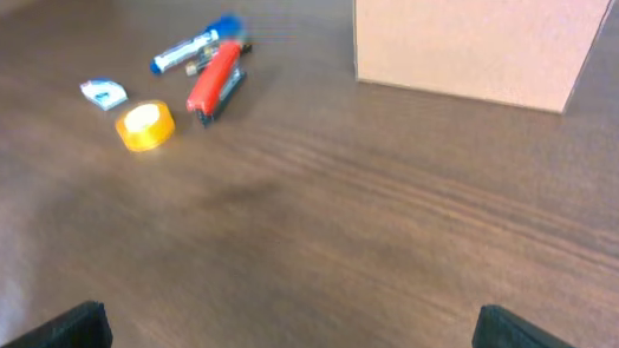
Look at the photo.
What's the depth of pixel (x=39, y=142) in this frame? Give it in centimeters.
Close to 41.6 cm.
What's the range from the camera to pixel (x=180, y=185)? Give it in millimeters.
335 mm, roughly.
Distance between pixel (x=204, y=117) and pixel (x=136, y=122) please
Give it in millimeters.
~69 mm
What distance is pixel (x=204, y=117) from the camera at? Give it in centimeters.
It's 39.3 cm away.
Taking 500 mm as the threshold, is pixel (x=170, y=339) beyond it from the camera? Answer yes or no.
no
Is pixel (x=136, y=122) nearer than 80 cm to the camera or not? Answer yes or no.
yes
